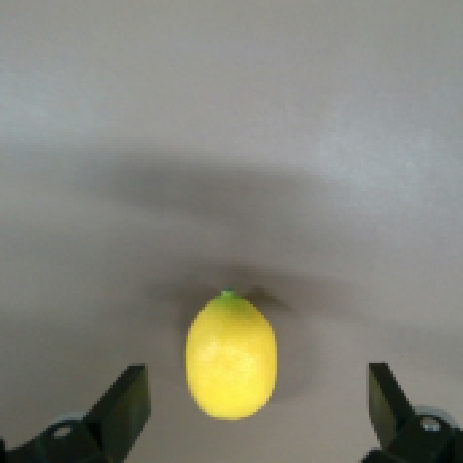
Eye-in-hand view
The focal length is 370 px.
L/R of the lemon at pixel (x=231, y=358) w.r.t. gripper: Left
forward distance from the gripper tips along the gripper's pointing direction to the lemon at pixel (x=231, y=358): 39 mm
